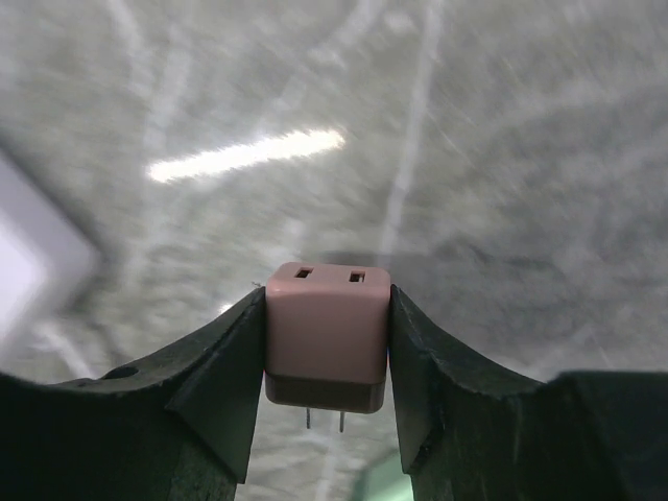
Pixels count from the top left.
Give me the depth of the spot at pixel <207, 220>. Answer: 7.0 in
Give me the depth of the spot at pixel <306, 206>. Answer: 6.6 in
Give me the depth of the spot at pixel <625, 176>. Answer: 5.6 in
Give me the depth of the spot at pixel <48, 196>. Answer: 7.5 in
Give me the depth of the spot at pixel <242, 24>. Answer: 6.2 in
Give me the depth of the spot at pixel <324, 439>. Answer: 7.5 in
